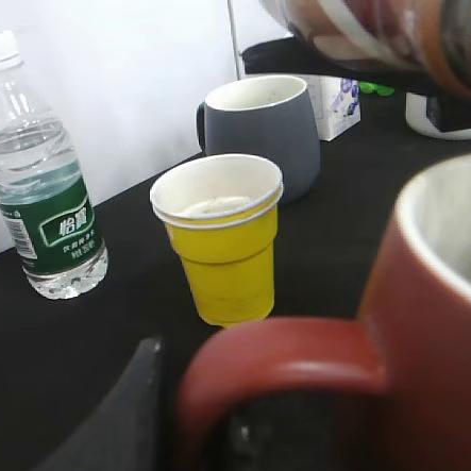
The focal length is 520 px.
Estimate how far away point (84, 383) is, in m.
0.293
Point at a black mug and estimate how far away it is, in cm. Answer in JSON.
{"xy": [264, 121], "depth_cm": 39.3}
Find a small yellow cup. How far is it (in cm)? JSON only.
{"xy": [225, 239], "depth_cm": 26.9}
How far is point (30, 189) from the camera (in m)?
0.327
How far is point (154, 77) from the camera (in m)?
0.502
